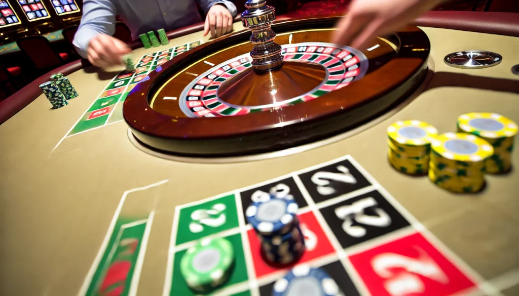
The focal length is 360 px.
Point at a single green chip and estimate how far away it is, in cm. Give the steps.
Location: (208, 263)
Edges: (186, 281), (231, 244)
Apparent size = √((231 − 186)² + (281 − 244)²) = 58 px
True size ≈ 3.9 cm
Distance = focal length × true size ÷ apparent size = 360 × 3.9 ÷ 58 = 24.2 cm
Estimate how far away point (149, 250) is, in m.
0.27
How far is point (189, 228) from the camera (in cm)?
28.6
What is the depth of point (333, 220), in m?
0.26
